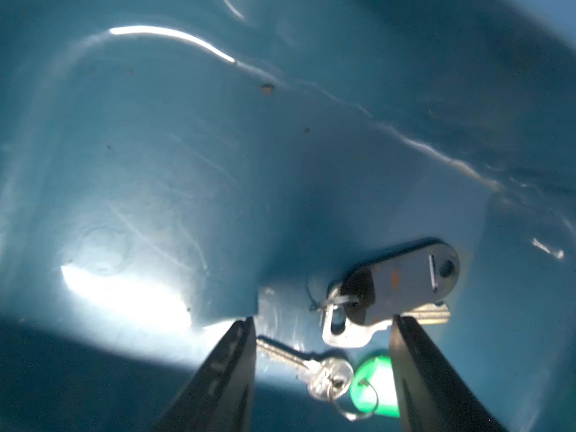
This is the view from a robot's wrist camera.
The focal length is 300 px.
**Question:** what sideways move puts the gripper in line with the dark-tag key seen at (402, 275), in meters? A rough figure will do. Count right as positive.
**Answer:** +0.03

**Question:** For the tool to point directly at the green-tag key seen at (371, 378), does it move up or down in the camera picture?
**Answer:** down

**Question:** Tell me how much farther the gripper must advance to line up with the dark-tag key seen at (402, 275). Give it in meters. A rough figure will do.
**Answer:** 0.02

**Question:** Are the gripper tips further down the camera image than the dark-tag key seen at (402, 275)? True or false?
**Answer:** True.

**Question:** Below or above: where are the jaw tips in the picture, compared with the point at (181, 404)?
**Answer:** Above.

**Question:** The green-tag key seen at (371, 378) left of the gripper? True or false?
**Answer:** False.

